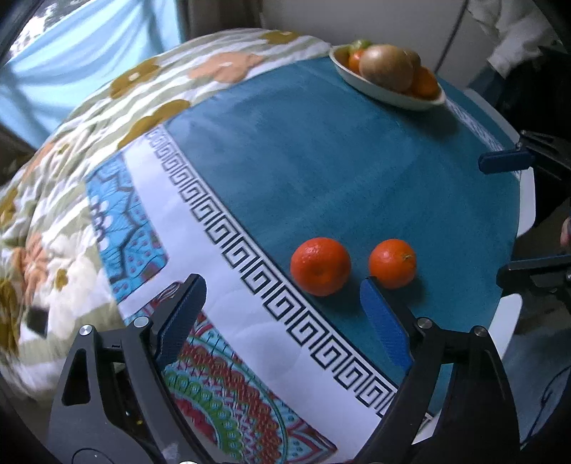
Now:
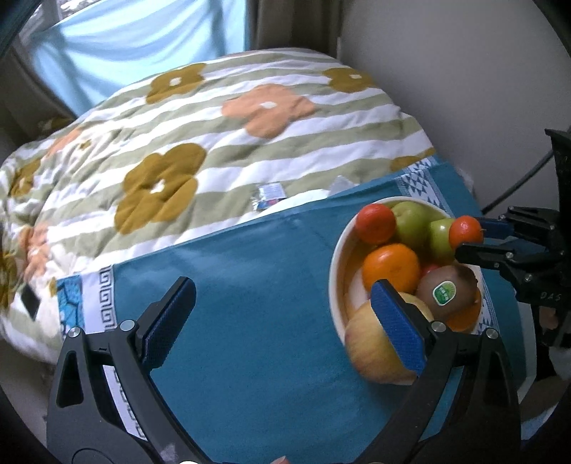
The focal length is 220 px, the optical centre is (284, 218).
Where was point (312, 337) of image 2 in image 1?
[345, 100]
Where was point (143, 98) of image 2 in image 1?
[107, 98]
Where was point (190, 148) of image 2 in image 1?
[174, 104]
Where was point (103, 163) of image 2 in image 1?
[88, 151]
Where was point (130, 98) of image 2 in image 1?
[94, 102]
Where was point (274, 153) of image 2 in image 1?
hidden
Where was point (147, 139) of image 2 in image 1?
[127, 117]
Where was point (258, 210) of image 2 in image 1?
hidden
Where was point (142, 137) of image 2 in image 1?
[121, 119]
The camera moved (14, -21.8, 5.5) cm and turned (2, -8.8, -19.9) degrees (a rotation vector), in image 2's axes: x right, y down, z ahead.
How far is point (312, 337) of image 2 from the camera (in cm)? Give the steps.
Same point in image 1: (345, 100)
Lens distortion: too large to triangulate
Estimated depth ≈ 18.5 cm
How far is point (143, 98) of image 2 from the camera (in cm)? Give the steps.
Same point in image 1: (107, 98)
Lens distortion: too large to triangulate
Estimated depth ≈ 67.8 cm
